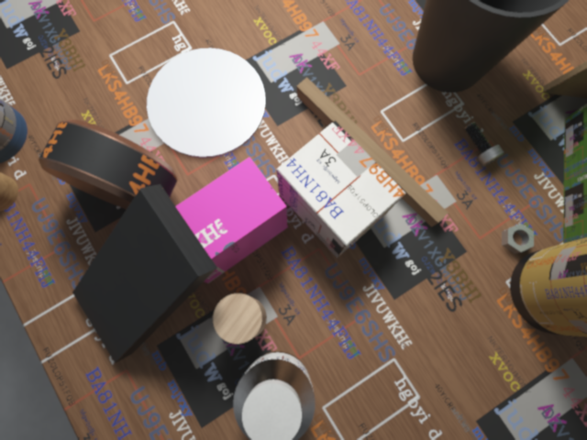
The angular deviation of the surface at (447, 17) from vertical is 7°.
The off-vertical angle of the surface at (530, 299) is 0°.
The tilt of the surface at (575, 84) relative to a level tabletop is 78°.
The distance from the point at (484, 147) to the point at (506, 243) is 3.0 inches.
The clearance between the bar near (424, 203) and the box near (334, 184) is 0.6 inches.
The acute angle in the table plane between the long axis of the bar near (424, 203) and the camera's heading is 44°.
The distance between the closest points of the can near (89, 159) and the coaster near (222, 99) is 1.0 inches.
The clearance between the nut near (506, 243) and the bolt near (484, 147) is 2.0 inches.
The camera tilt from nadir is 13°.
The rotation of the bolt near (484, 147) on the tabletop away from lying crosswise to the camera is 62°.
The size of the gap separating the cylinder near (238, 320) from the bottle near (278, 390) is 0.6 inches.
